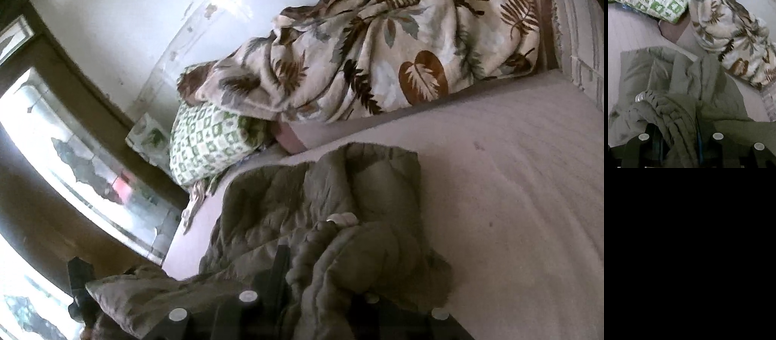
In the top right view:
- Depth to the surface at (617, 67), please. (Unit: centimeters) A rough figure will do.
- Depth: 33 cm.
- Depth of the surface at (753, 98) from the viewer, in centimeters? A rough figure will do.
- I'd estimate 86 cm.
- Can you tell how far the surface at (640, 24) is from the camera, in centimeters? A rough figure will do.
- Looks like 47 cm.
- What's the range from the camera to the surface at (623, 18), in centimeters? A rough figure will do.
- 42 cm, roughly.
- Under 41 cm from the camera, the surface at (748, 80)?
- Nope.
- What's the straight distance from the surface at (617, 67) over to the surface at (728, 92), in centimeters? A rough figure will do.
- It's about 32 cm.
